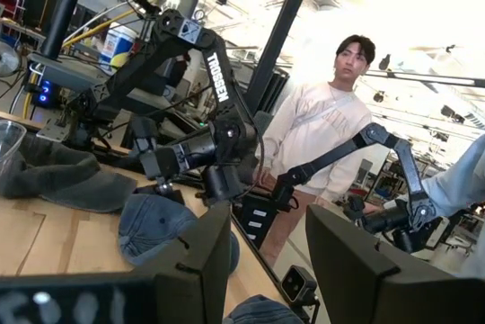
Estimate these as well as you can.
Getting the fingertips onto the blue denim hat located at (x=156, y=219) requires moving 14 cm left, 16 cm down and 26 cm forward.
